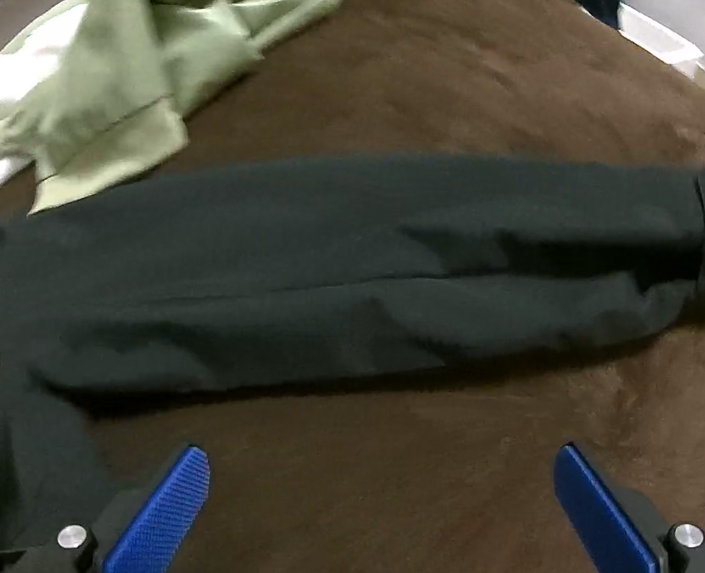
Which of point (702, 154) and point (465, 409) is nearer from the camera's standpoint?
point (465, 409)

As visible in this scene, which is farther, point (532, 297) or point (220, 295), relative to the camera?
point (220, 295)

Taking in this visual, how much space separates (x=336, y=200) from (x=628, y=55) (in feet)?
1.147

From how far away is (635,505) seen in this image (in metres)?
0.069

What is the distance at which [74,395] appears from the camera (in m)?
0.235

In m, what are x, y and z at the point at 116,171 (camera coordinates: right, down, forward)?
(-0.219, -0.110, 0.343)

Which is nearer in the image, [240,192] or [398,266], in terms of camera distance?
[398,266]

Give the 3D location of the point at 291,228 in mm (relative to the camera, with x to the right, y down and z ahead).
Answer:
(-37, -35, 255)

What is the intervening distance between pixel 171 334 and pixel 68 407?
9.7cm

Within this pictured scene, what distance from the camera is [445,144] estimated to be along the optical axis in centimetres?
29.4

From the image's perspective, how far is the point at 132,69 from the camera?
30.4 centimetres

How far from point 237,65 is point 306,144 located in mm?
153

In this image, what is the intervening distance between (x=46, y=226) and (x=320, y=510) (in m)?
0.346

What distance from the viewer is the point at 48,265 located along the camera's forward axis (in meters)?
0.288

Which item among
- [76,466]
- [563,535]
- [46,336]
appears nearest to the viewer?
[563,535]

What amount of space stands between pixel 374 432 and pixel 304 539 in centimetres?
6.6

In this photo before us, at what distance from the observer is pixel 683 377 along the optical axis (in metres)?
0.178

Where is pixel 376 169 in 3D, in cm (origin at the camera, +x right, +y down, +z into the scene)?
(1.5, -7.6, 26.9)

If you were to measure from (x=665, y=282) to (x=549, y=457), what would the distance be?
0.120 meters

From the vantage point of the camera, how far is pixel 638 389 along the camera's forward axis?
18.3 cm

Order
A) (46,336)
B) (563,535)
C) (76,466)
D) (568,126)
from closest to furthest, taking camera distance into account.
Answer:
(563,535) < (76,466) < (46,336) < (568,126)

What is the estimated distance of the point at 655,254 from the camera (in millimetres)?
192

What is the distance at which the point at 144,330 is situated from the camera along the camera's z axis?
23.1cm
